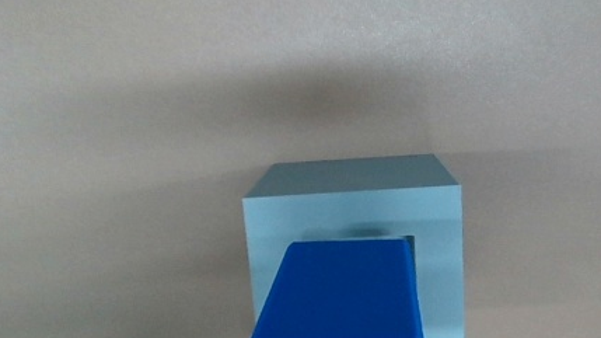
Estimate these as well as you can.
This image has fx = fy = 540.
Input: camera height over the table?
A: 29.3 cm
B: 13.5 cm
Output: A
